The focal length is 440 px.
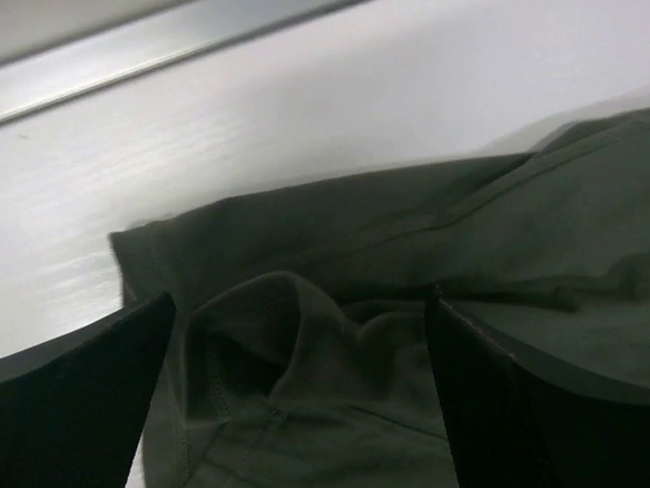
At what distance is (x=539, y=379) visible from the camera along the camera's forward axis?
77 millimetres

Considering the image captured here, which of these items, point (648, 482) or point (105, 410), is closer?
point (648, 482)

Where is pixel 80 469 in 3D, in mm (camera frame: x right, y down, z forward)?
(-51, 47, 89)

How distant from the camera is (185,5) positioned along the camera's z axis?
181 mm

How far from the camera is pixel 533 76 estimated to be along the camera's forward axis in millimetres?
201

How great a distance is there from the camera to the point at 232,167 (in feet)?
0.606

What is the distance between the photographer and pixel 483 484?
9.6 centimetres

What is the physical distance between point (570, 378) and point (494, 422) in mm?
20

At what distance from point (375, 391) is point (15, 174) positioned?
173 mm

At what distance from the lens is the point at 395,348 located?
7.33 inches

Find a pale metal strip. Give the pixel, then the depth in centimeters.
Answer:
(180, 46), 18.1 centimeters

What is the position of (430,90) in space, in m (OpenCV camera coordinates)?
(0.047, -0.068, 0.195)

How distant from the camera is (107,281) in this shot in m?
0.180

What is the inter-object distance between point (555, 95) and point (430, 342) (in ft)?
0.453

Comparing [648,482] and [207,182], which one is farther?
[207,182]

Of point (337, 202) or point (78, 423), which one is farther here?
point (337, 202)

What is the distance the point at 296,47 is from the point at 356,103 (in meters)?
0.035

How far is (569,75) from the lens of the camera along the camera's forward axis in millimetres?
203
